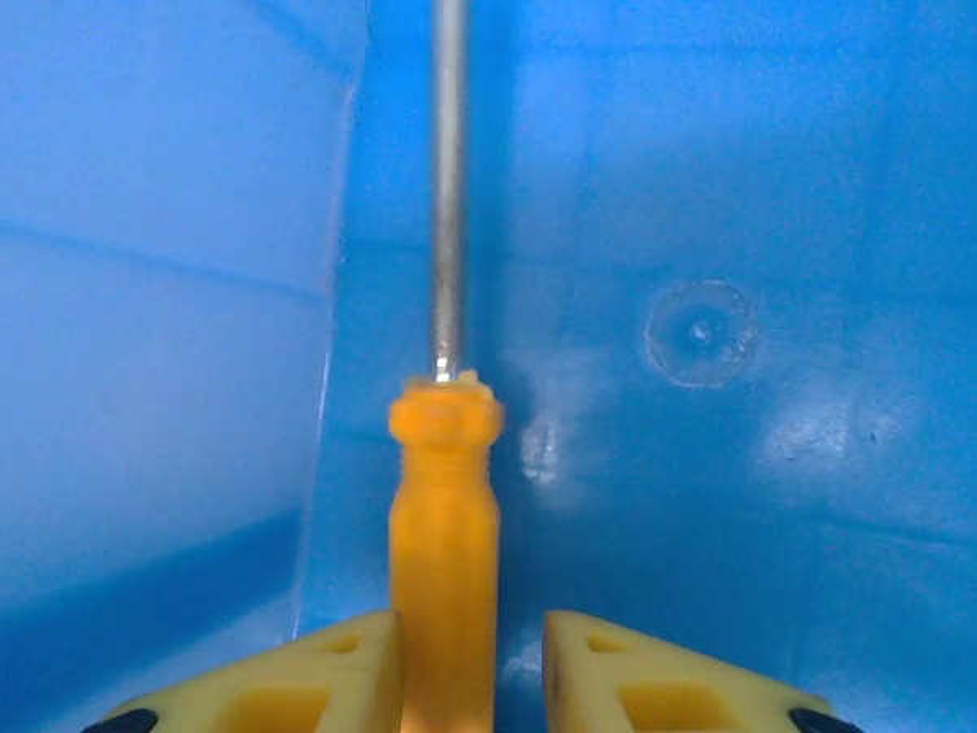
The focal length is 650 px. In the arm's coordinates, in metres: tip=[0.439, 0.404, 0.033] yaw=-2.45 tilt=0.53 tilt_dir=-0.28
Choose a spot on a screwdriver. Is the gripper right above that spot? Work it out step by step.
Screwdriver: pixel (441, 524)
Going straight down, the gripper lands at: (474, 642)
Offset right in the picture ≈ -0.002 m
Offset up in the picture ≈ 0.018 m
Picture right, in the arm's axes = (cos(yaw), sin(yaw)) = (cos(-2.45), sin(-2.45)) = (-0.770, -0.638)
Picture up, in the arm's axes = (-sin(yaw), cos(yaw)) = (0.638, -0.770)
Move = offset right * picture right + offset up * picture up = -0.002 * (-0.770, -0.638) + 0.018 * (0.638, -0.770) = (0.013, -0.013) m
New position = tip + move = (0.439, 0.404) + (0.013, -0.013) = (0.452, 0.391) m
Distance to move = sqrt(0.013^2 + (-0.013)^2) = 0.018 m
Lined up (within 0.02 m)? 0.018 < 0.02, so yes
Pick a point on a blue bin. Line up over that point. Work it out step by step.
Blue bin: pixel (732, 197)
Going straight down, the gripper lands at: (474, 642)
Offset right in the picture ≈ 0.036 m
Offset up in the picture ≈ 0.065 m
Picture right, in the arm's axes = (cos(yaw), sin(yaw)) = (cos(-2.45), sin(-2.45)) = (-0.770, -0.638)
Picture up, in the arm's axes = (-sin(yaw), cos(yaw)) = (0.638, -0.770)
Move = offset right * picture right + offset up * picture up = 0.036 * (-0.770, -0.638) + 0.065 * (0.638, -0.770) = (0.014, -0.073) m
New position = tip + move = (0.439, 0.404) + (0.014, -0.073) = (0.453, 0.331) m
Distance to move = sqrt(0.014^2 + (-0.073)^2) = 0.074 m
Lined up before the move (within 0.02 m)? 0.074 >= 0.02, so no
